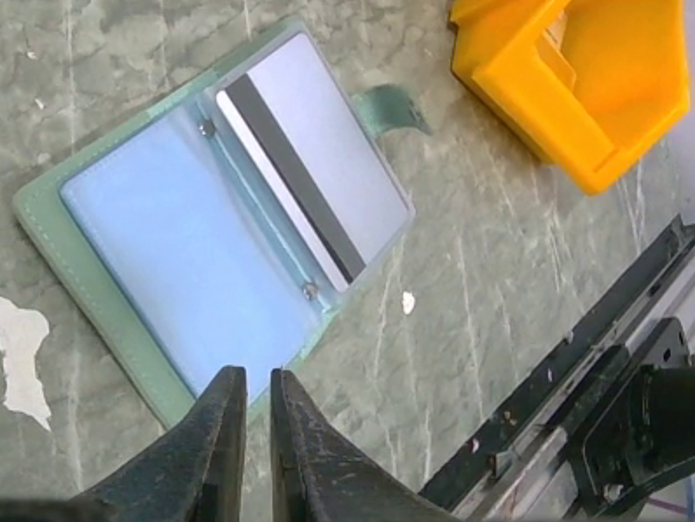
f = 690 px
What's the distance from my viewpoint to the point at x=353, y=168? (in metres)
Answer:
0.273m.
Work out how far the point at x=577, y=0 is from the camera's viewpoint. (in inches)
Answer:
18.9in.
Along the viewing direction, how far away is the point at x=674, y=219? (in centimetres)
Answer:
64.8cm.
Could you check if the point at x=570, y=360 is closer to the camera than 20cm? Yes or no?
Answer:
No.
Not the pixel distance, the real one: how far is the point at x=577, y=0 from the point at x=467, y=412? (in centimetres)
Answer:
30.0cm.
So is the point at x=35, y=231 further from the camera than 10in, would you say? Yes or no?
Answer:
No.
